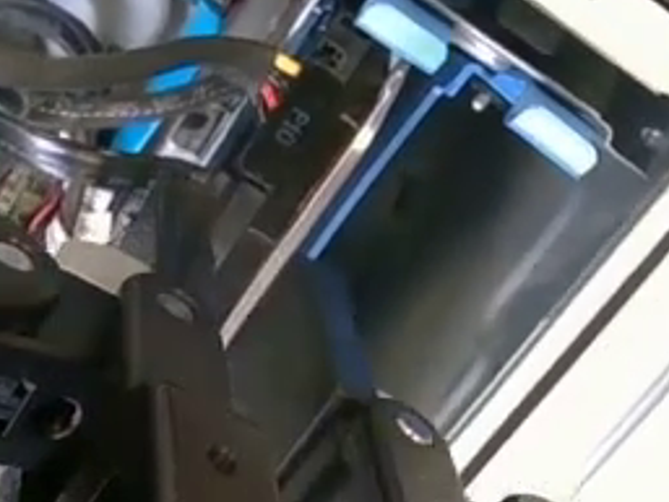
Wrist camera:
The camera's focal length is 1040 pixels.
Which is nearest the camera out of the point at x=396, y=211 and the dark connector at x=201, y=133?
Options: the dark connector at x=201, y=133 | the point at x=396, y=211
the dark connector at x=201, y=133
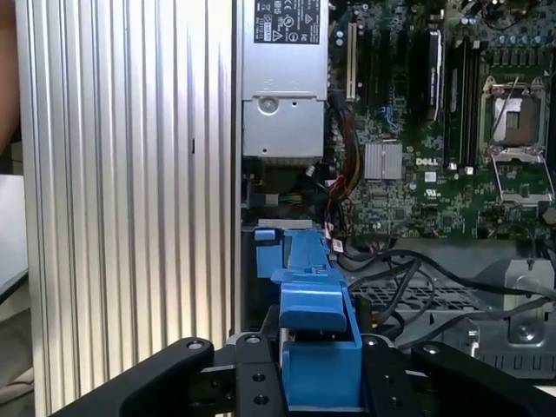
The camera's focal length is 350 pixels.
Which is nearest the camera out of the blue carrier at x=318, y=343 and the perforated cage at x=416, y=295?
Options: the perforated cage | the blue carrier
the blue carrier
